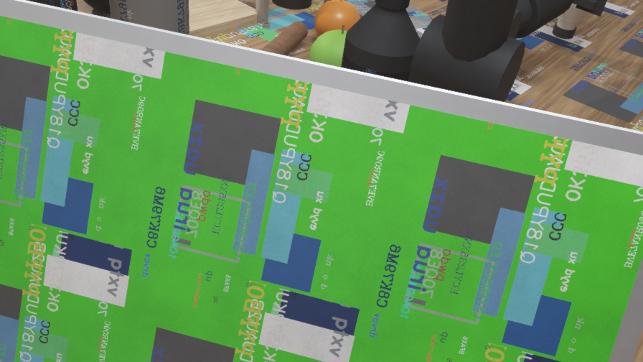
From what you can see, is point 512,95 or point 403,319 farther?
point 512,95

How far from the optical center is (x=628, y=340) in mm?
237

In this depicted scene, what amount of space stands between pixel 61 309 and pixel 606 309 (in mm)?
246

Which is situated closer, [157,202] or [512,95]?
[157,202]

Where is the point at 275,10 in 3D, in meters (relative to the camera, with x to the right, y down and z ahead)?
(-0.067, -0.246, 0.823)

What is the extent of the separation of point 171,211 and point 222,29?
530mm

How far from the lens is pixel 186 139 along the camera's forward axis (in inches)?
9.91

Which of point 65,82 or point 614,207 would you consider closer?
point 614,207

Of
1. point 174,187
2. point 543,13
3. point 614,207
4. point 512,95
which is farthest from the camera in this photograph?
point 512,95

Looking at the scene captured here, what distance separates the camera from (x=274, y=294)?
0.841ft

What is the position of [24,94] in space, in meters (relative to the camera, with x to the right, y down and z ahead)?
(-0.135, -0.039, 0.260)

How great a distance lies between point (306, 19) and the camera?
0.809 metres

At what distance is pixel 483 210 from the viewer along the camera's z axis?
0.779 ft

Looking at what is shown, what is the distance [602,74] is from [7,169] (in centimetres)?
75.2

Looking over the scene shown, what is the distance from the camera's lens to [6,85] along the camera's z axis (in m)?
0.261

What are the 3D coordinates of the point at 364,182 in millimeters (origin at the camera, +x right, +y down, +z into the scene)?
(19, 0, 243)

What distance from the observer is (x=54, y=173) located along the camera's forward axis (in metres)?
0.263

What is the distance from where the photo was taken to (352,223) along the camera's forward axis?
0.246 meters

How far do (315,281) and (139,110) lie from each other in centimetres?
10.9

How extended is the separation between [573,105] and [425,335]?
53.8cm

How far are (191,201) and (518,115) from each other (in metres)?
0.145

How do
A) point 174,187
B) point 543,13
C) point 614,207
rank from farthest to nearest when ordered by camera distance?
point 543,13 → point 174,187 → point 614,207

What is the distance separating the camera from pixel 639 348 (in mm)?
402
